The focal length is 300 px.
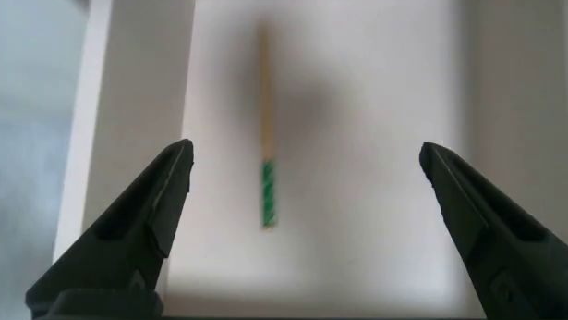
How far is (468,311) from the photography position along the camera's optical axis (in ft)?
0.980

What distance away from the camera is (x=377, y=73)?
0.322 meters

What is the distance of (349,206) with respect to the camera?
0.325 meters

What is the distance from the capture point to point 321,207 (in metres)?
0.330

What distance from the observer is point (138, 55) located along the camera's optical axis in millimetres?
267

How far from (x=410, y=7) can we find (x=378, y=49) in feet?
0.182

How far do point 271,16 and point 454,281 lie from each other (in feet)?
1.140

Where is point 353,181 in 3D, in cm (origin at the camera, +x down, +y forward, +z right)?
(2.4, 32.5, 7.4)

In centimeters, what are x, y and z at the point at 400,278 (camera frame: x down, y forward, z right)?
(12.5, 31.5, 12.2)

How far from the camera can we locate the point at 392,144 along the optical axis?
0.318 meters

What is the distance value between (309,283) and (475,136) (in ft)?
0.731

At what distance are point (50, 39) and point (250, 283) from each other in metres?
0.321

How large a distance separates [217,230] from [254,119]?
0.134 metres

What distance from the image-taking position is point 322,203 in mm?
330

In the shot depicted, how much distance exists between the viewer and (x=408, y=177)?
1.033ft

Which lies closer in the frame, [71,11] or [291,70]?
[71,11]

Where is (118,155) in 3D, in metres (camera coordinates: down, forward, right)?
(-0.003, 0.254, -0.140)

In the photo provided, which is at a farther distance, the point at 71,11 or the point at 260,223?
the point at 260,223

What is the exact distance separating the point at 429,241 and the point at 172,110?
12.14 inches

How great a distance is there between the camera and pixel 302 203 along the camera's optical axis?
33.4 cm
